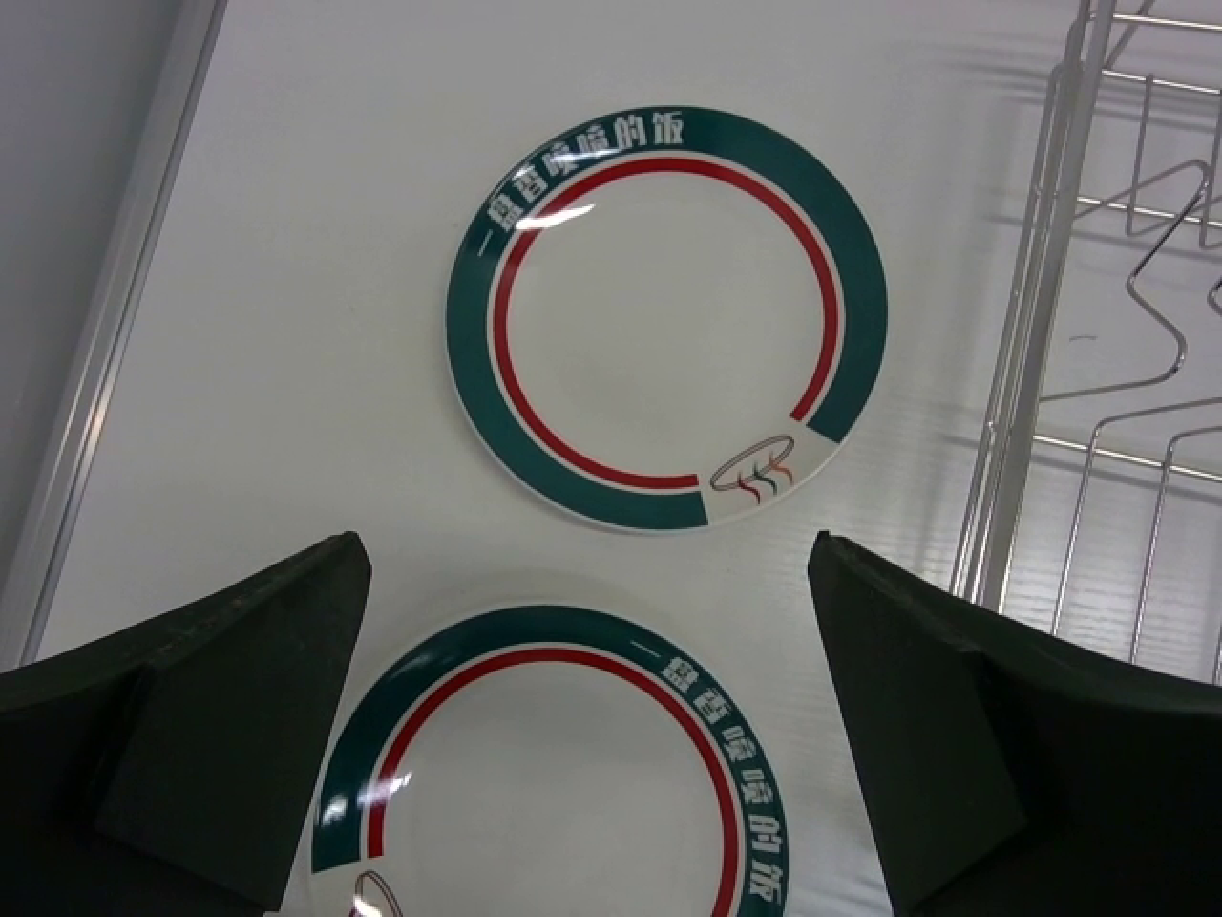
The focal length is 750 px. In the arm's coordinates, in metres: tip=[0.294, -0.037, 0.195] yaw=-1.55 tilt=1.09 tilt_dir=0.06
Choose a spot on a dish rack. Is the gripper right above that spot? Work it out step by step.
Dish rack: at (1093, 520)
Where the gripper would land: (635, 594)
Error right in the image ≈ 0.198 m
Error up in the image ≈ 0.028 m
Image right, in the arm's axes = (cos(yaw), sin(yaw)) = (cos(-1.55), sin(-1.55)) = (0.021, -1.000)
Image up, in the arm's axes = (-sin(yaw), cos(yaw)) = (1.000, 0.021)
Move = error right * image right + error up * image up = 0.198 * (0.021, -1.000) + 0.028 * (1.000, 0.021) = (0.032, -0.197) m
Goal = tip + move = (0.294, -0.037) + (0.032, -0.197) = (0.326, -0.234) m
Length of the move = sqrt(0.032^2 + (-0.197)^2) = 0.200 m
Lined up (within 0.02 m)? 0.200 >= 0.02, so no
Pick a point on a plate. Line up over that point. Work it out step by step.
Plate: at (669, 297)
Where the gripper would land: (635, 594)
Error right in the image ≈ 0.018 m
Error up in the image ≈ 0.137 m
Image right, in the arm's axes = (cos(yaw), sin(yaw)) = (cos(-1.55), sin(-1.55)) = (0.021, -1.000)
Image up, in the arm's axes = (-sin(yaw), cos(yaw)) = (1.000, 0.021)
Move = error right * image right + error up * image up = 0.018 * (0.021, -1.000) + 0.137 * (1.000, 0.021) = (0.137, -0.015) m
Goal = tip + move = (0.294, -0.037) + (0.137, -0.015) = (0.431, -0.052) m
Length of the move = sqrt(0.137^2 + (-0.015)^2) = 0.138 m
Lined up to begin with (within 0.02 m)? 0.138 >= 0.02, so no
